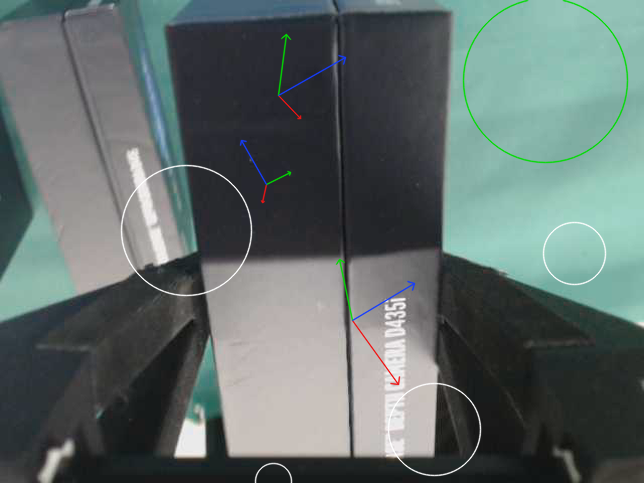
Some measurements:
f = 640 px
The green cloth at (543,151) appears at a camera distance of 429mm.
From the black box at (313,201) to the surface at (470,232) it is 339mm.
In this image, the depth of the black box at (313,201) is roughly 126mm.
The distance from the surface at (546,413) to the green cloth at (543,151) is 371mm.
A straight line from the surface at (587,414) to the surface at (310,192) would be 63mm long.
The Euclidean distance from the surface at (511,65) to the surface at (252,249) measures 317mm.
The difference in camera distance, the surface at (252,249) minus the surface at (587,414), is 44mm.
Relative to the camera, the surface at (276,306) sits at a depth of 137mm.
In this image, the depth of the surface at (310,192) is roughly 125mm.
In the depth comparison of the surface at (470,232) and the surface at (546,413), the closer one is the surface at (546,413).
